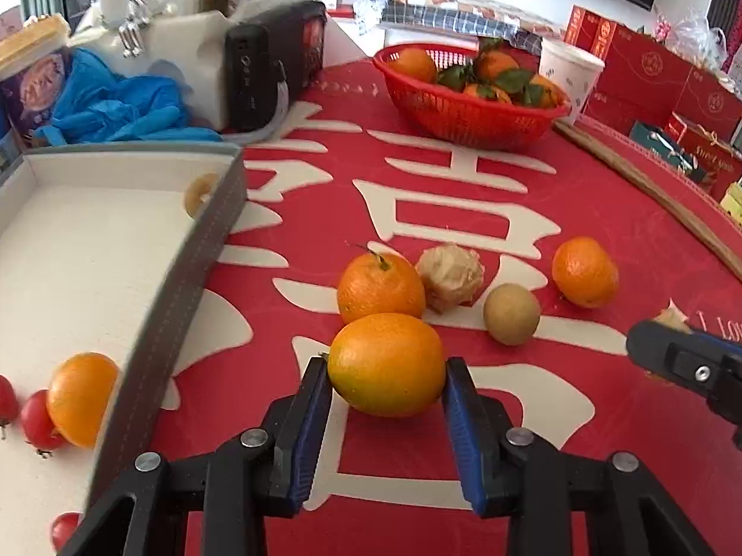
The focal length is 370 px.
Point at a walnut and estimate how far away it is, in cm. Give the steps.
Pixel: (452, 272)
Edge pixels: (442, 245), (460, 303)
Apparent span = √((460 − 442)² + (303 − 245)²) = 61 px
True span ≈ 2.6 cm
Depth = focal length × true span / apparent span = 370 × 2.6 / 61 = 15.8 cm
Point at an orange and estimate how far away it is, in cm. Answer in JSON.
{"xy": [386, 360], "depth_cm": 10.3}
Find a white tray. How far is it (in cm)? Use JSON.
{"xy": [98, 202], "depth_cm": 18.1}
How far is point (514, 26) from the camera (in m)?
1.14
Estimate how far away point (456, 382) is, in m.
0.10
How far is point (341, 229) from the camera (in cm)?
19.2
